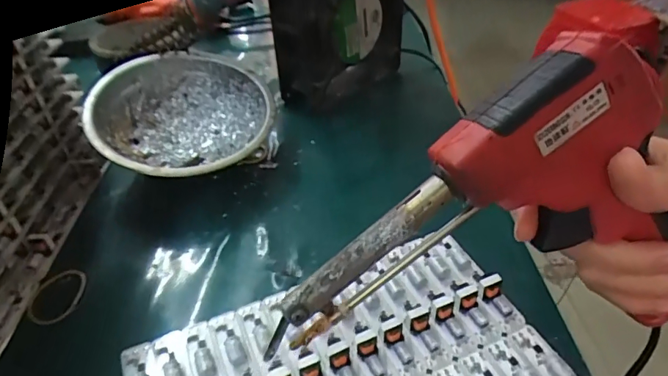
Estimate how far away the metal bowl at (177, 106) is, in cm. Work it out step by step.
Edge pixels: (81, 118), (275, 110)
Actual span ≈ 14.7 cm
Span in the image = √((275 − 81)² + (118 − 110)²) = 194 px
Focal length ≈ 470 px
Distance from the camera = focal length × actual span ÷ span in the image = 470 × 14.7 ÷ 194 = 35.6 cm
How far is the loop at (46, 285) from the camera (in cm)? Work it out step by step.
Edge pixels: (76, 269), (40, 325)
Actual span ≈ 3.8 cm
Span in the image = √((76 − 40)² + (325 − 269)²) = 67 px
Distance from the camera = focal length × actual span ÷ span in the image = 470 × 3.8 ÷ 67 = 26.7 cm
